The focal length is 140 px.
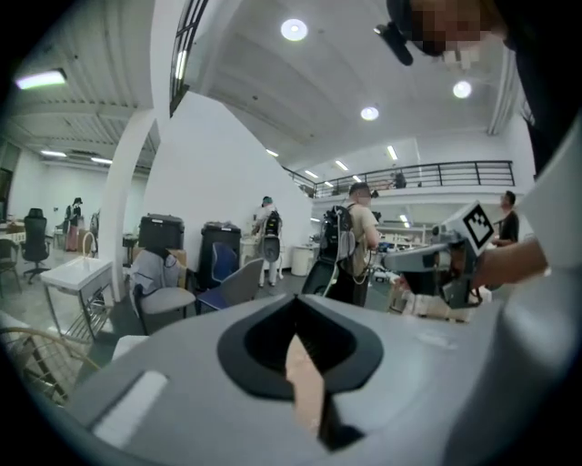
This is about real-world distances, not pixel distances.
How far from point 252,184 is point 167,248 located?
2065mm

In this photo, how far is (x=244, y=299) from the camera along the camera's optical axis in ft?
3.285

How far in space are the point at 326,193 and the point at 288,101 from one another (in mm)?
4688

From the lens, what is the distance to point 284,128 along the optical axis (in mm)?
5717

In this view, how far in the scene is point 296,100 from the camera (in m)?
4.115

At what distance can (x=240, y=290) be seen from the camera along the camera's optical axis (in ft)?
3.011

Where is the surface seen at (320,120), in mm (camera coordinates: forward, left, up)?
(4943, -1183, 4581)

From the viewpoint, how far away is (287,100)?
4155mm

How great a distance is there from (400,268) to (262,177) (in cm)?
322.8

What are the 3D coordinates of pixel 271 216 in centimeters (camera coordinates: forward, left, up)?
(227.5, 36.1, 18.8)

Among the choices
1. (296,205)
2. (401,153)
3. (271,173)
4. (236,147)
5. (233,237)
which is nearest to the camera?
(233,237)

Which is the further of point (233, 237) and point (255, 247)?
point (255, 247)

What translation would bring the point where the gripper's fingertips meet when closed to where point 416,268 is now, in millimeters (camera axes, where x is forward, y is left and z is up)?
(45, -171, -7)

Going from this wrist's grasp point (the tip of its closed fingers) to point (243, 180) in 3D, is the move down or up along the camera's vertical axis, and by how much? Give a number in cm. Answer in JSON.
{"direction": "up", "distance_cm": 104.1}

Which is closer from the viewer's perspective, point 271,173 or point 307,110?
point 271,173

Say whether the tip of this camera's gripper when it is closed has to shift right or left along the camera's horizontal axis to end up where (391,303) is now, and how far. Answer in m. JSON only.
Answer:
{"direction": "right", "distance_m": 1.032}

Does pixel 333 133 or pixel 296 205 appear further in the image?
pixel 333 133

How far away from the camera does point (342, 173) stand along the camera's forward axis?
8.791 metres

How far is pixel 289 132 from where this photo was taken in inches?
232.77

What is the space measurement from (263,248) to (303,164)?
306.24 inches

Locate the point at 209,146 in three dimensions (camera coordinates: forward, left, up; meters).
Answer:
(2.171, 1.600, 1.544)

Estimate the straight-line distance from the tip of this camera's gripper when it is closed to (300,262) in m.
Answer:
3.316

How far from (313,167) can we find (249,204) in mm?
7213

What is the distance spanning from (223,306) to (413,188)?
509.8 cm

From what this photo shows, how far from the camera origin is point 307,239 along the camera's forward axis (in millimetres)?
4135

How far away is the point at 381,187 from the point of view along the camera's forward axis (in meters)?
4.755

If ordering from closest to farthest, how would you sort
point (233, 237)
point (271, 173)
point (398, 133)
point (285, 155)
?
point (233, 237) < point (271, 173) < point (398, 133) < point (285, 155)
